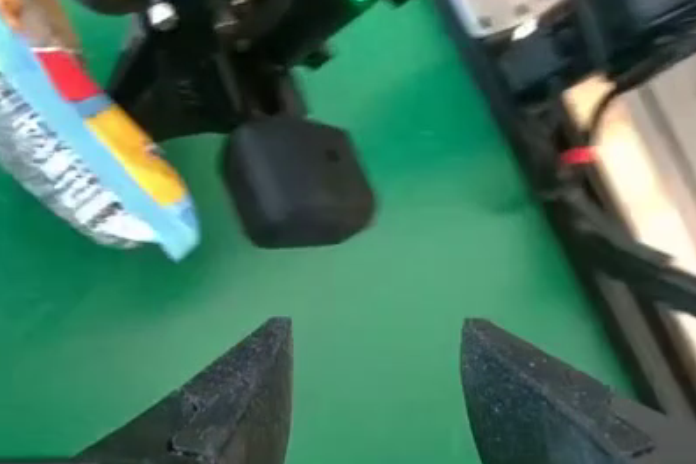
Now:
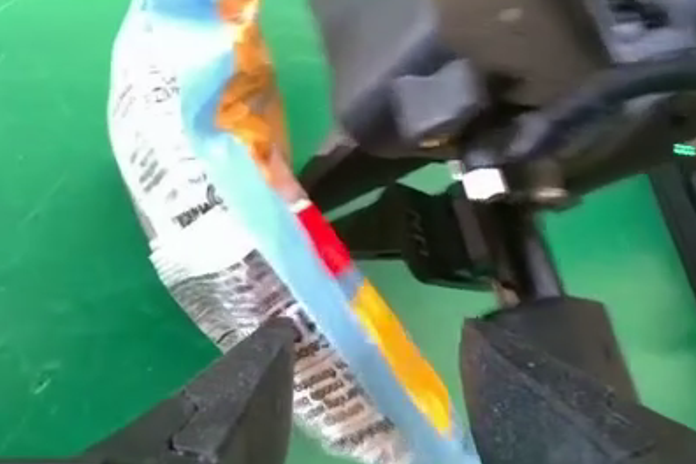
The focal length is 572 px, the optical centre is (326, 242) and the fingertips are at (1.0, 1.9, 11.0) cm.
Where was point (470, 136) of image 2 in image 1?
out of view
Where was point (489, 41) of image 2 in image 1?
out of view
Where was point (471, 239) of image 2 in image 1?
[232, 93]
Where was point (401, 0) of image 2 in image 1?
out of view
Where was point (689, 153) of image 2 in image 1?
out of view
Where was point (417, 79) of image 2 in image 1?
out of view
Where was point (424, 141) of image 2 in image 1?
out of view
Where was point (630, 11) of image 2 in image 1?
out of view
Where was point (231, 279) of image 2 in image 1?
out of view
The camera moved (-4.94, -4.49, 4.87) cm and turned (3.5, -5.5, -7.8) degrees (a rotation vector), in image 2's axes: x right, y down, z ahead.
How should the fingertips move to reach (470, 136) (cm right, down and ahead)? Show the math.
Same point in image 1: out of view, so can't triangulate
Estimated depth ≈ 10.8 cm
Right of the camera = (x − centre x) × depth ÷ focal length = (470 − 326) × 10.8 ÷ 572 = 2.7 cm
Down from the camera = (y − centre y) × depth ÷ focal length = (136 − 242) × 10.8 ÷ 572 = -2.0 cm
Offset = (right, down, depth) − fingertips = (2.7, -2.0, 10.8) − (1.0, 1.9, 11.0) = (1.7, -3.9, -0.2) cm
Between the fingers? no
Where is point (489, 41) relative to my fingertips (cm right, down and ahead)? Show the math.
Same point in image 1: out of view, so can't triangulate
Estimated depth ≈ 10.8 cm
Right of the camera = (x − centre x) × depth ÷ focal length = (489 − 326) × 10.8 ÷ 572 = 3.1 cm
Down from the camera = (y − centre y) × depth ÷ focal length = (41 − 242) × 10.8 ÷ 572 = -3.8 cm
Offset = (right, down, depth) − fingertips = (3.1, -3.8, 10.8) − (1.0, 1.9, 11.0) = (2.1, -5.7, -0.2) cm
Between the fingers? no
